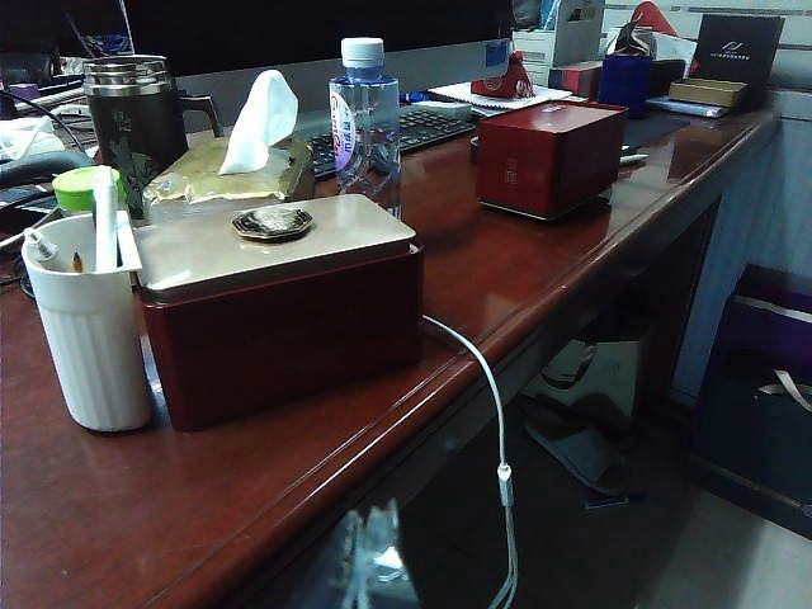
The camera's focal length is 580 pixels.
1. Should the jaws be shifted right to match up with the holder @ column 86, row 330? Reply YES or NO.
NO
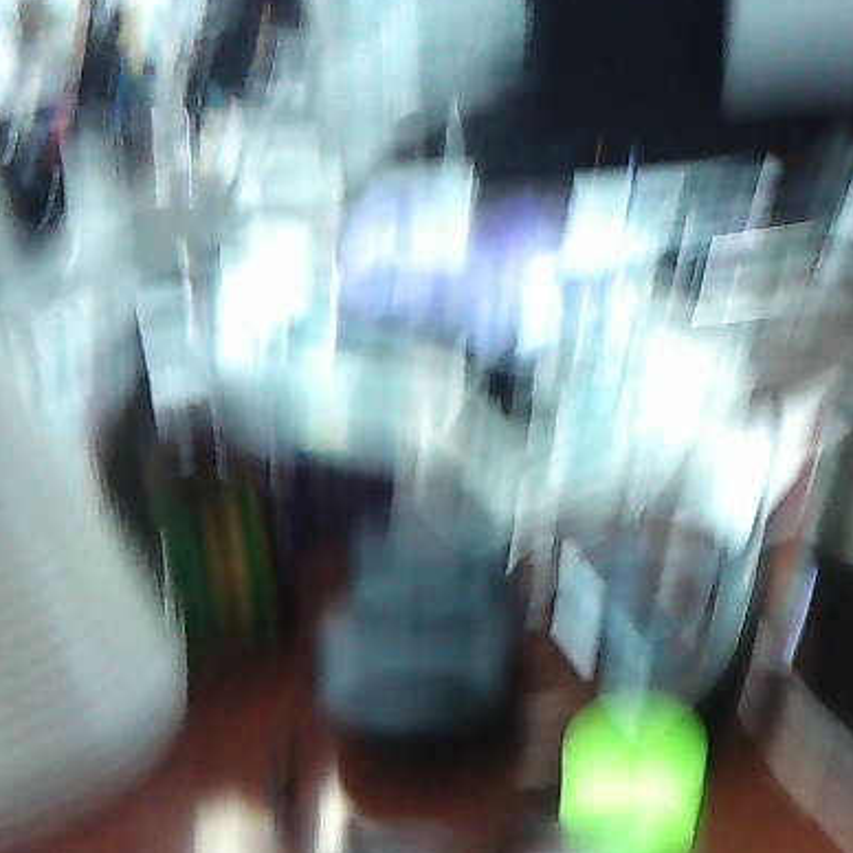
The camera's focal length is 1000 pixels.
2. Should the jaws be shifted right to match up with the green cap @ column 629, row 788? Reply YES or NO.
YES
